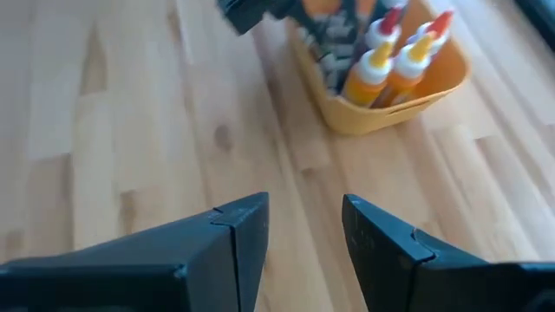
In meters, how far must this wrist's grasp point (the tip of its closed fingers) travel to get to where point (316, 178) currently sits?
0.199

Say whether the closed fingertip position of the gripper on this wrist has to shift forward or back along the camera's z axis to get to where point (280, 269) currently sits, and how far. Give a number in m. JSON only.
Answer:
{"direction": "forward", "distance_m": 0.162}

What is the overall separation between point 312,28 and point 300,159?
141 mm

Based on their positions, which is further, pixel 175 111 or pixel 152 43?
pixel 152 43

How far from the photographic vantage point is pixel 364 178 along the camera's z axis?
311 mm

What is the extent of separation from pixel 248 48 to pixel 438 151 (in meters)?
0.265

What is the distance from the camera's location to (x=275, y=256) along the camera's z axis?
0.903 feet

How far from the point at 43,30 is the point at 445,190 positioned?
1.701ft

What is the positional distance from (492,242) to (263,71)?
0.321 m

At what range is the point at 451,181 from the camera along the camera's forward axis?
31.7cm

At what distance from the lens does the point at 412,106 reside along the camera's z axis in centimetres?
27.4

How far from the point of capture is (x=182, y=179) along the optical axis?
29.6cm

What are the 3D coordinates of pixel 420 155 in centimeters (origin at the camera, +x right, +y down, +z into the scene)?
(15.9, 0.0, 32.6)

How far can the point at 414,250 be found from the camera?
0.063 m

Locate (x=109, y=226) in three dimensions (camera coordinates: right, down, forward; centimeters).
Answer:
(-17.0, 6.9, 27.4)

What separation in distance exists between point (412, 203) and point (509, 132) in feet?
0.551

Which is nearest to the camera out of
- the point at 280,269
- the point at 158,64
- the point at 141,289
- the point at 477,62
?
the point at 141,289

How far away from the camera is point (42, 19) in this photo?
13.97 inches

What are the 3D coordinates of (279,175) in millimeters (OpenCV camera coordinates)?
(-4, 21, 305)

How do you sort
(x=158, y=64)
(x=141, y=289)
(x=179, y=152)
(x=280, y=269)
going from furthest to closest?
(x=158, y=64)
(x=179, y=152)
(x=280, y=269)
(x=141, y=289)

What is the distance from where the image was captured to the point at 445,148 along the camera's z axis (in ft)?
1.090

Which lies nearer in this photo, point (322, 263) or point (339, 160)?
point (322, 263)

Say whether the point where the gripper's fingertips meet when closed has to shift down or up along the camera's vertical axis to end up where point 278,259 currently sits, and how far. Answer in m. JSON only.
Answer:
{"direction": "down", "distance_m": 0.083}

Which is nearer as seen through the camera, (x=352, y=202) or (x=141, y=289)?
(x=141, y=289)

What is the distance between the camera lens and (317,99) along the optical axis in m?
0.325

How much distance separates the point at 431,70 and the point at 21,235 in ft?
1.459

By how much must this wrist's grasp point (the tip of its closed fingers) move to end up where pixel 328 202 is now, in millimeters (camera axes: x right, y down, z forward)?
(37, 31, 189)
